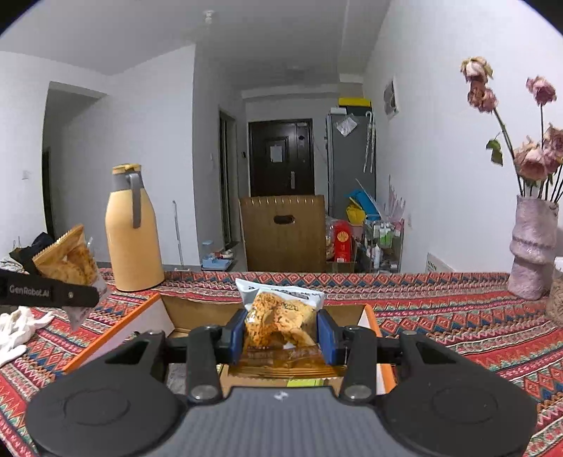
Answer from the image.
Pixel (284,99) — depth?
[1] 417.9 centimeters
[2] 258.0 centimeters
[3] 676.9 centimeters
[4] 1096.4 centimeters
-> 1
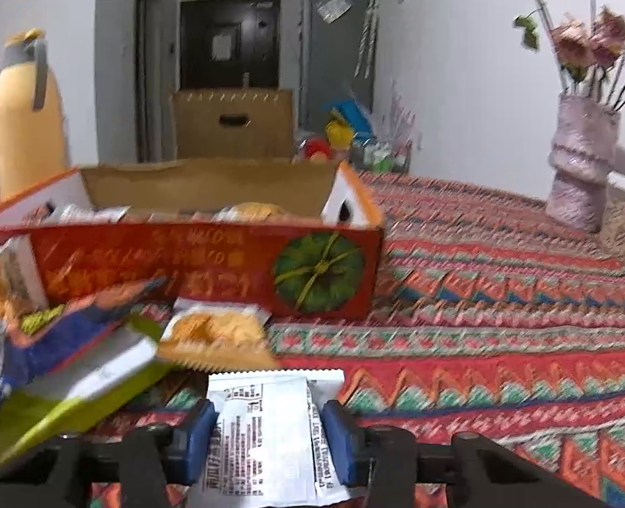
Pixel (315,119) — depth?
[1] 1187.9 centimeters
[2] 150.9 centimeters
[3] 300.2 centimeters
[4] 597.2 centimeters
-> 3
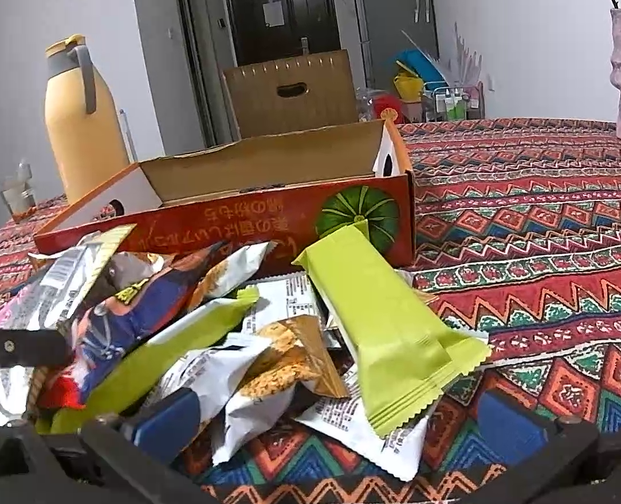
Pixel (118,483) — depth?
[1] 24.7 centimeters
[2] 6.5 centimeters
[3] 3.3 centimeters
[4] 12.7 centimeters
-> 2
